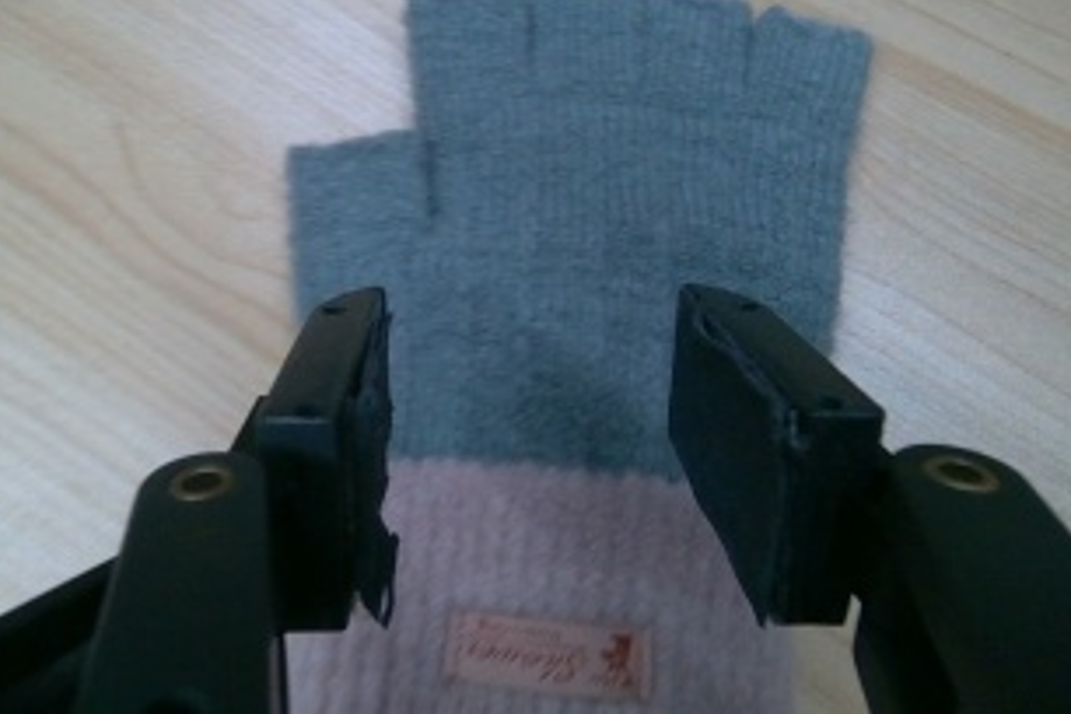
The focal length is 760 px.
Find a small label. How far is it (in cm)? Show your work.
Position in the image: (575, 659)
Endpoints: (450, 646), (648, 666)
Span in the image = sqrt((648 - 450)^2 + (666 - 646)^2) = 199 px
True span: about 3.1 cm
Distance = focal length * true span / span in the image = 760 * 3.1 / 199 = 11.8 cm
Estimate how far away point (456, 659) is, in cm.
11.8
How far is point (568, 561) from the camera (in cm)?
12.2
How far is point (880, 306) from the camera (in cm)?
14.8
